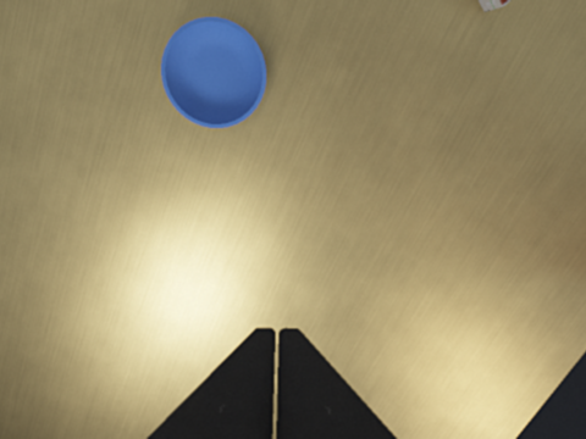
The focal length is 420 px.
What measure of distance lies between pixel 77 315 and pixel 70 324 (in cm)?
1.5

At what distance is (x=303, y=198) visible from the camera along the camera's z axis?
369 mm

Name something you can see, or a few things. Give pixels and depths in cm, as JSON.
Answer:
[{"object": "bowl", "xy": [214, 72], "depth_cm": 33.0}]

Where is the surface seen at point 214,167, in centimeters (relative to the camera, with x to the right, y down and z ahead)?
(-6.8, -4.5, 36.0)

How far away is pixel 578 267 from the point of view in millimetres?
394

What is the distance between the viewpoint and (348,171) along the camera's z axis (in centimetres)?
36.1

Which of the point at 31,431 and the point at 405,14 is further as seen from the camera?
the point at 31,431

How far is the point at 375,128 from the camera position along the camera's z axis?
34.9cm

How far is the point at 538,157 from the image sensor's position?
35.8cm

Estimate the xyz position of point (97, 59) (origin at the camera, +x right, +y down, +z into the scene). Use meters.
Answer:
(-0.156, -0.128, 0.330)

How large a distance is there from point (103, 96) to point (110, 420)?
342mm

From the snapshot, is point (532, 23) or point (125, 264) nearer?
point (532, 23)

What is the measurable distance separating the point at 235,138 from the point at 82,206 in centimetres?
15.2

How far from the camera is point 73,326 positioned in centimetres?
41.3

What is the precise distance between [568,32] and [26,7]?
16.51 inches

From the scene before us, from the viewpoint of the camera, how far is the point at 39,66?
332mm

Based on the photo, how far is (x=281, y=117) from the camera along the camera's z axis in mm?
346
